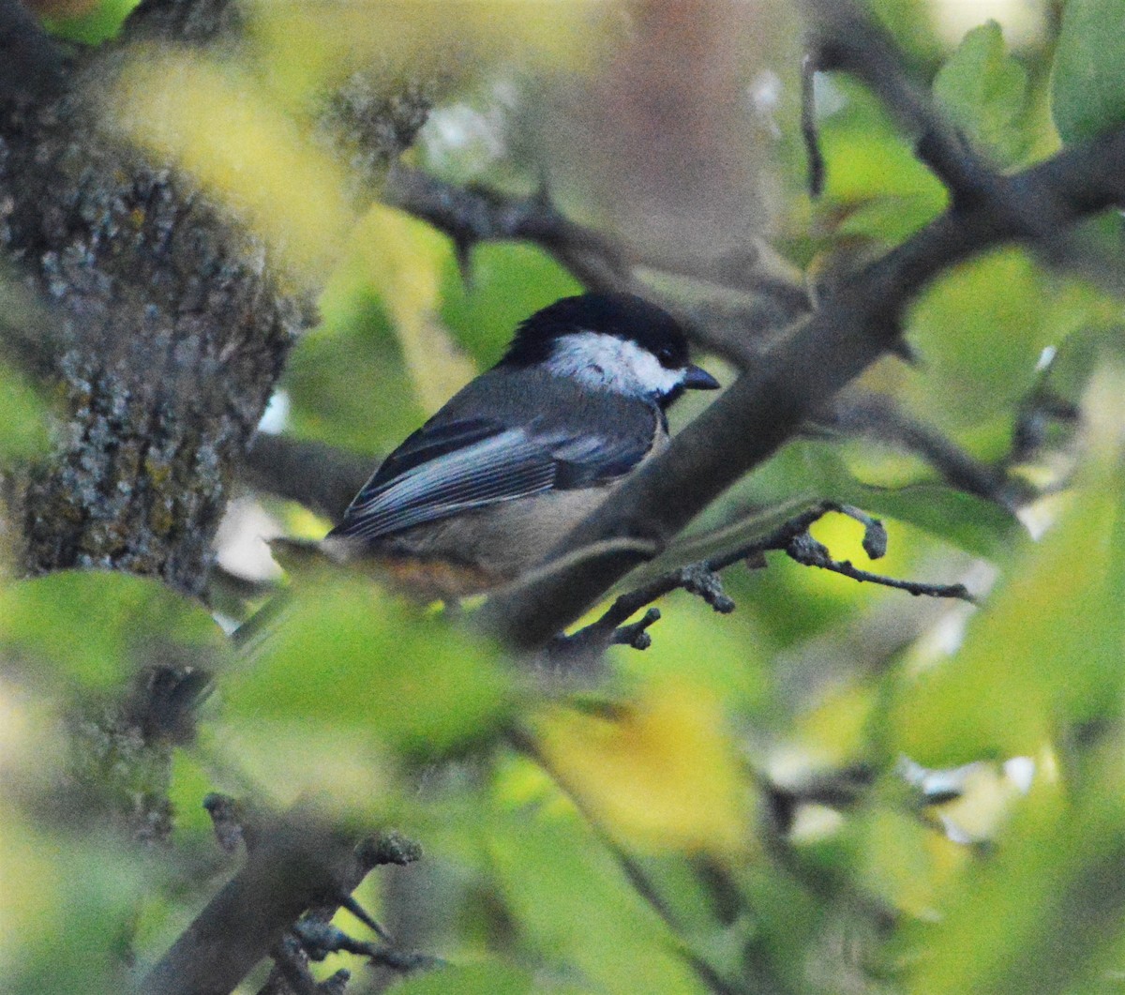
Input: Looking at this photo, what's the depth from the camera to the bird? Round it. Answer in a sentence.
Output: In this image, the depth of the bird is roughly 19 inches.
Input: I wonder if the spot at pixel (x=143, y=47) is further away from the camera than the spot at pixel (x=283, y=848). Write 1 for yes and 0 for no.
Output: 1
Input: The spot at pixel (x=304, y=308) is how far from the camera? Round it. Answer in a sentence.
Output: Looking through the camera, the spot at pixel (x=304, y=308) is about 15 inches away.
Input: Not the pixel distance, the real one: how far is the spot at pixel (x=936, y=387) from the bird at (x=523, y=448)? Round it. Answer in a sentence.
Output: The distance of the spot at pixel (x=936, y=387) from the bird at (x=523, y=448) is about 6 inches.
